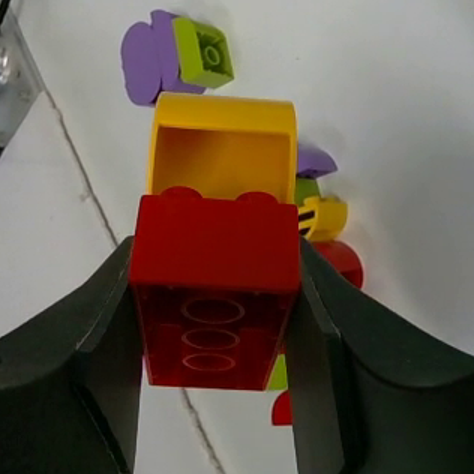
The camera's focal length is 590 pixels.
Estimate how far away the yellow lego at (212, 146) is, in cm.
13.0
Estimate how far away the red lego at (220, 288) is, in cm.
11.0
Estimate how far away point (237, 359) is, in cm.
13.6
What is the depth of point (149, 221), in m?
0.113
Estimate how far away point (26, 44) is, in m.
0.593
